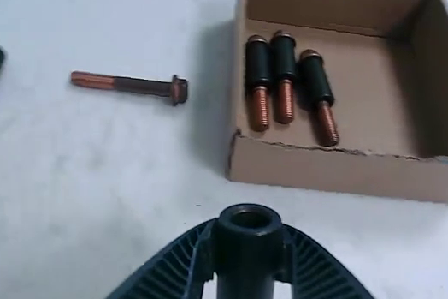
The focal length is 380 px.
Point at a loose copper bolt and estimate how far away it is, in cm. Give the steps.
Pixel: (129, 84)
Endpoints: (76, 85), (187, 90)
Apparent span = √((187 - 76)² + (90 - 85)²) = 111 px
Physical span ≈ 7.2 cm
Distance = focal length · physical span / apparent span = 380 · 7.2 / 111 = 24.6 cm
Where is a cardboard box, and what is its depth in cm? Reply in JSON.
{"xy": [356, 169], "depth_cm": 21.2}
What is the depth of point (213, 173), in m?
0.233
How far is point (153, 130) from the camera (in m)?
0.242
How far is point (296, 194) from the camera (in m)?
0.234
